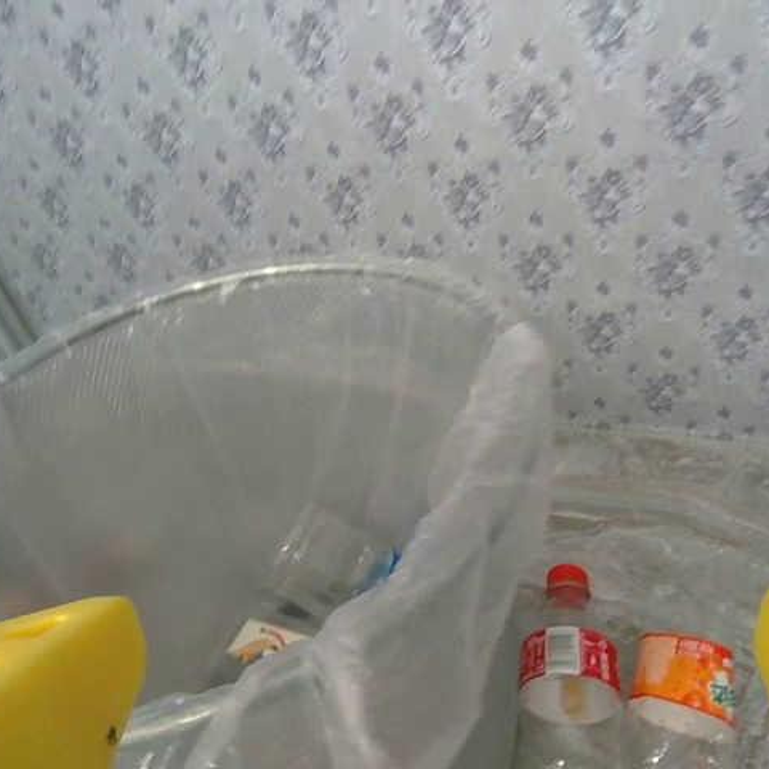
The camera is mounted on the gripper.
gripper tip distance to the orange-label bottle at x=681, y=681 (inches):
13.1
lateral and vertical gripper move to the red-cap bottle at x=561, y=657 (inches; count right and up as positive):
[+2.8, -9.3]
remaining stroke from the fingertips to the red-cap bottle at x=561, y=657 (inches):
7.9
